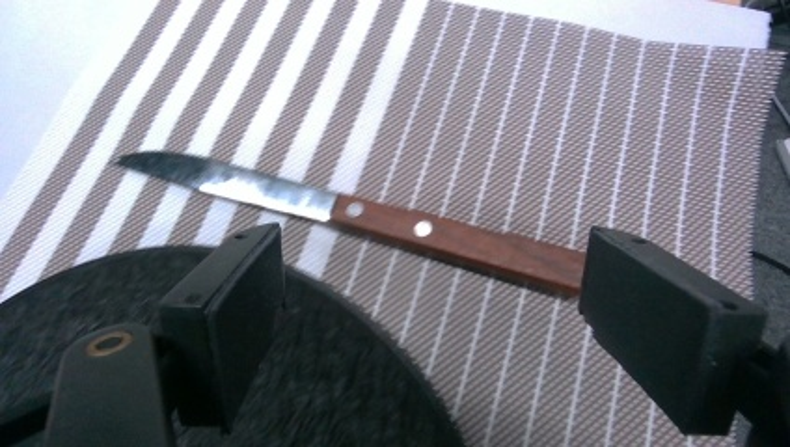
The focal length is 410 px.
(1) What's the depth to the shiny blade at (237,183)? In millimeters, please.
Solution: 173 mm.
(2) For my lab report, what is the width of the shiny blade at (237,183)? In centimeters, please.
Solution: 1.4 cm.
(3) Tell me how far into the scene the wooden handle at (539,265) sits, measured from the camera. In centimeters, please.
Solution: 14.5 cm.
